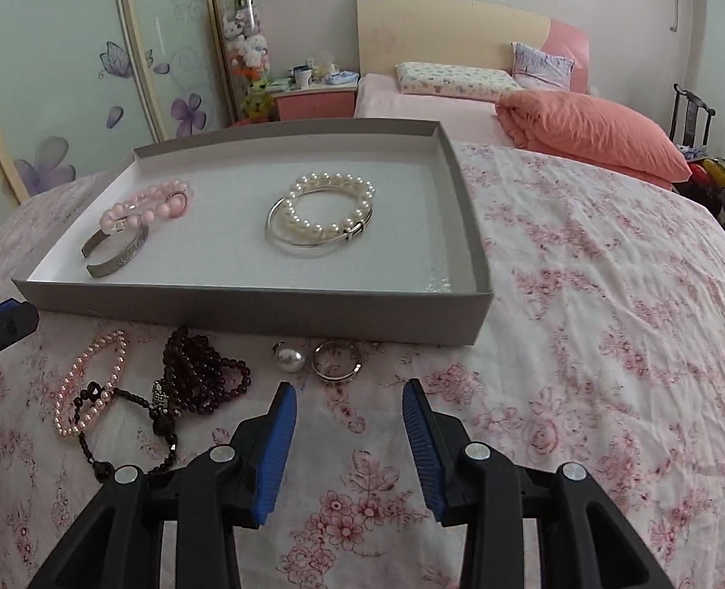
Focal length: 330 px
(1) So how far away from us is the spot at pixel (x=105, y=115) in this picture, in cm? No need to be exact.
Solution: about 88 cm
(2) I'd like to know the distance between the spot at pixel (x=105, y=115) and the spot at pixel (x=481, y=275). Use cm. No need to be exact.
Solution: about 148 cm
(3) Which one is closer up, the spot at pixel (x=468, y=457) or the spot at pixel (x=358, y=284)?
Solution: the spot at pixel (x=468, y=457)
(4) Tell me the distance from the viewpoint to the spot at pixel (x=529, y=247). Use cm. No need to be exact.
Solution: about 20 cm
(5) Depth difference? the spot at pixel (x=471, y=97) vs. the spot at pixel (x=481, y=275). Use cm. No need to be exact.
Solution: about 125 cm
(6) If I'm looking through this camera, how far away is the spot at pixel (x=166, y=126), in cm? No need to be exact.
Solution: about 127 cm
